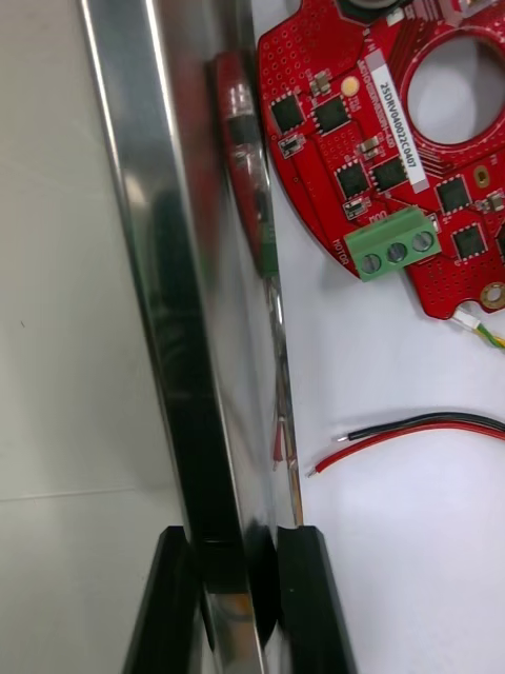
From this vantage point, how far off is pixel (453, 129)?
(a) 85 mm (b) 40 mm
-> (a) 85 mm
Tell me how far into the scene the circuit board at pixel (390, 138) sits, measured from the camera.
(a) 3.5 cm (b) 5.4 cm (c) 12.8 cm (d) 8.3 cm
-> (d) 8.3 cm
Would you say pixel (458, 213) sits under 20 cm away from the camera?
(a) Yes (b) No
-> (a) Yes
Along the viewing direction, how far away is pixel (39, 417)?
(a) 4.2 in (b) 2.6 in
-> (a) 4.2 in
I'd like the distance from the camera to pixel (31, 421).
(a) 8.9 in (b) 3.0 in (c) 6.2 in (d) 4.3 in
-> (d) 4.3 in
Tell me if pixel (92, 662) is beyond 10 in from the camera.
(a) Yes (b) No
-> (b) No
